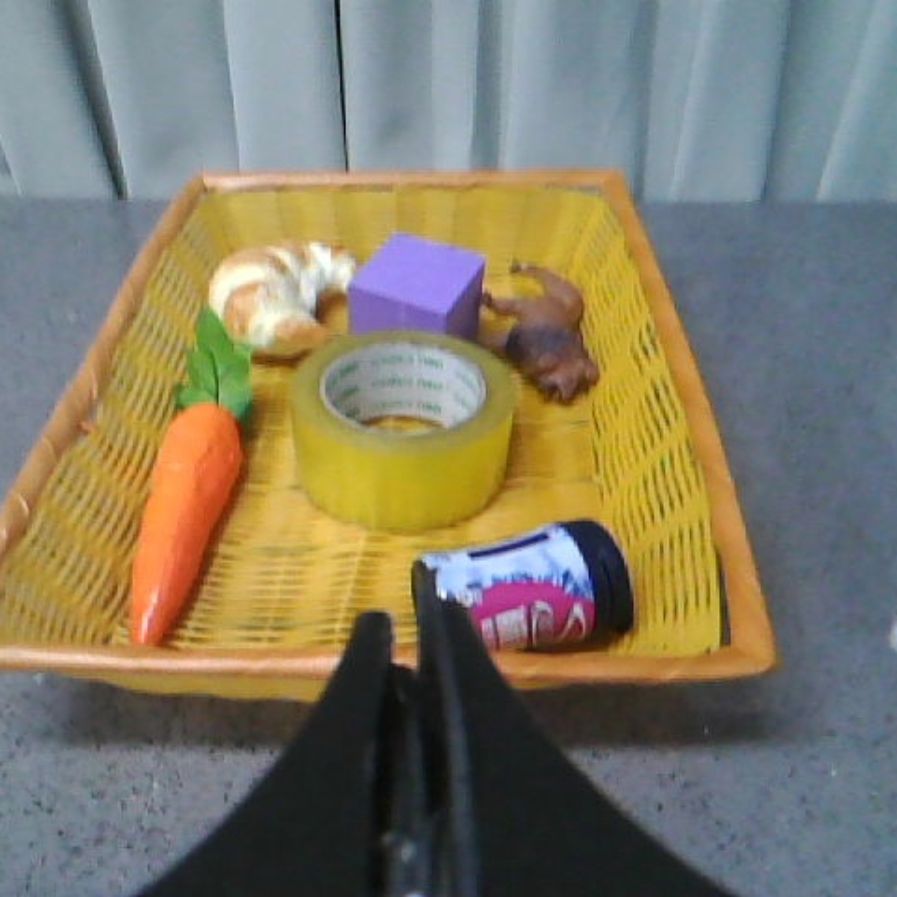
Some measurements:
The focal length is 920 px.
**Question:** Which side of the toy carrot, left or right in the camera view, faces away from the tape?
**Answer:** Left.

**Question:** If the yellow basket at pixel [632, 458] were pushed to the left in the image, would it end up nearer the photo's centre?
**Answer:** Yes.

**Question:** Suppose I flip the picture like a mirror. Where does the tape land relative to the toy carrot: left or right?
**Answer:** Left.

